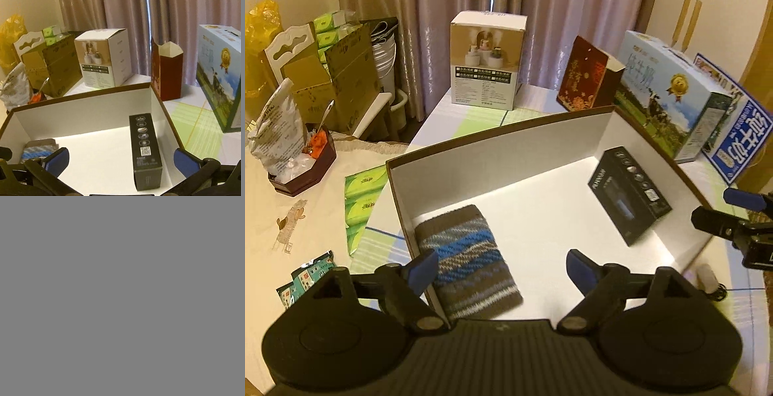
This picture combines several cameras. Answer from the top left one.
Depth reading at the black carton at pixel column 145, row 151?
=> Its depth is about 25.0 cm.
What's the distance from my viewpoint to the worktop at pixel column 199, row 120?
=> That's 39.3 cm.
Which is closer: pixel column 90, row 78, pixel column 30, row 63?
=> Pixel column 90, row 78, it seems.
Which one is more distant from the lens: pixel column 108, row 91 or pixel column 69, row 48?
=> The farther one is pixel column 69, row 48.
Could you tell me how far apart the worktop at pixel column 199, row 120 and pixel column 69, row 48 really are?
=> Roughly 114.4 cm in a straight line.
